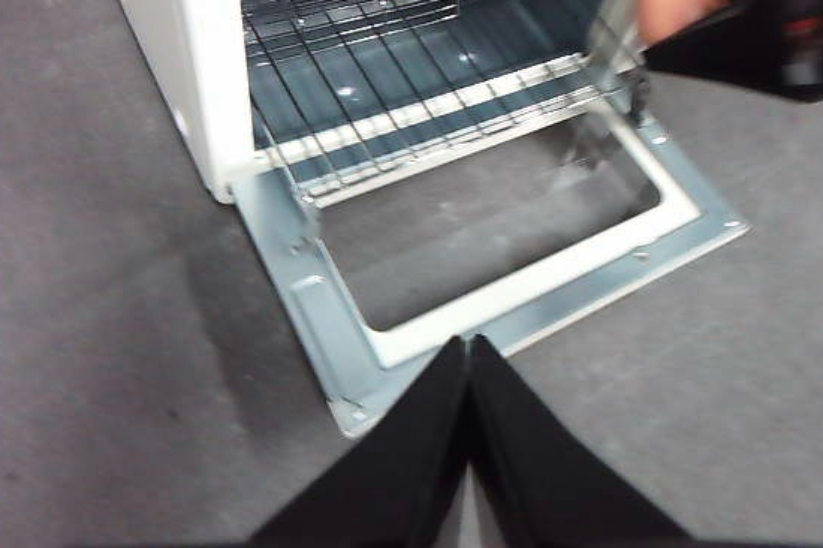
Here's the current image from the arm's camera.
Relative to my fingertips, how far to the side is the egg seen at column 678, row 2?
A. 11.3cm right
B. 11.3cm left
A
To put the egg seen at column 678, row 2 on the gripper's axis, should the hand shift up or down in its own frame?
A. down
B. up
B
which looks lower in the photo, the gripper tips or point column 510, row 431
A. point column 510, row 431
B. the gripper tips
A
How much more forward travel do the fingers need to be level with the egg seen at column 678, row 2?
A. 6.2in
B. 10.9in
B
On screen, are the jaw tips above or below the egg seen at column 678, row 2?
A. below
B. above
A
